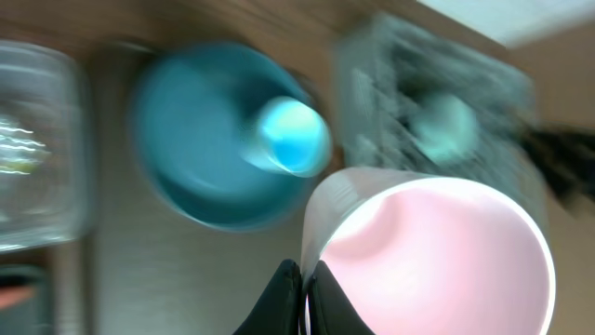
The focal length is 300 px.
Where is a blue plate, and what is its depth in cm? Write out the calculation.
Pixel: (209, 85)
Opposite edges: (216, 43), (225, 230)
Size in the image = sqrt((225 - 216)^2 + (230 - 43)^2) = 187 px
Actual size ≈ 20.6 cm
Distance from the camera = focal length * actual size / size in the image = 300 * 20.6 / 187 = 33.0 cm
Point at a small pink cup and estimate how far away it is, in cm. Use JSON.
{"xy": [430, 246], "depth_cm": 13.7}
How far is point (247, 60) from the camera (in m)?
0.356
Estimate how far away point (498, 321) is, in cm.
10.1
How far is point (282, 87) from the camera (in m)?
0.375
